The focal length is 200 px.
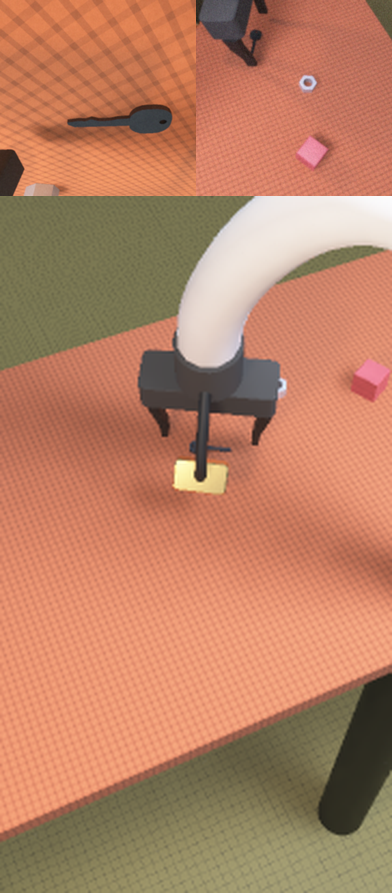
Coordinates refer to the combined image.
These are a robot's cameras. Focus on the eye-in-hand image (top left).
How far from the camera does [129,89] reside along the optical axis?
8.6 centimetres

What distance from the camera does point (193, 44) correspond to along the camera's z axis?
6.6 cm

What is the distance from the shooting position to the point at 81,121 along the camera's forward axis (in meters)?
0.10

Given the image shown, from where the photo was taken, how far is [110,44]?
70mm

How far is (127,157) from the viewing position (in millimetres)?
138

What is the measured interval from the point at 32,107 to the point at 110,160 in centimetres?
7.2

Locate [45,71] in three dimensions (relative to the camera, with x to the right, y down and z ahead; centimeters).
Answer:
(-2.0, -1.0, 8.1)

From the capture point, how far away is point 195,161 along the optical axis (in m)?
0.14

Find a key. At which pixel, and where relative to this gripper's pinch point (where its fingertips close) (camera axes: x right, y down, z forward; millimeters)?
(135, 120), offset (6, -18, 0)

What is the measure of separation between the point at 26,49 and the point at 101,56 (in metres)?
0.03

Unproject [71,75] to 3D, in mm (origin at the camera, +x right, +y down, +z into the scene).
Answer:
(-10, -9, 82)

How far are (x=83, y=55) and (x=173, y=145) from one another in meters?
0.09

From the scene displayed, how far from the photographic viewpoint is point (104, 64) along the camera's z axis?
0.250ft

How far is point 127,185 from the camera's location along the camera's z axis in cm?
18.4
